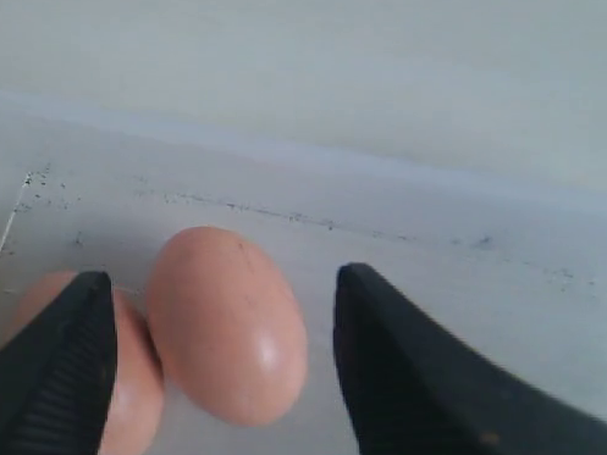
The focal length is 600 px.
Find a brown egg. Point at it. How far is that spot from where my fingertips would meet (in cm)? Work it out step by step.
Where the fingertips would meet: at (223, 313), depth ≈ 12.0 cm
Brown egg: at (224, 314), depth ≈ 16.3 cm
Forward = object depth - fingertip depth = 16.3 - 12.0 = 4.3 cm
Right of the fingertips ≈ 0.1 cm
Down from the fingertips ≈ 1.2 cm
Total distance = √(forward² + right² + down²) = √(4.3² + 0.1² + 1.2²) = 4.5 cm
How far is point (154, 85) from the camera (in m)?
0.246
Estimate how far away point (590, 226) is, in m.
0.200
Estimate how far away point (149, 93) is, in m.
0.245
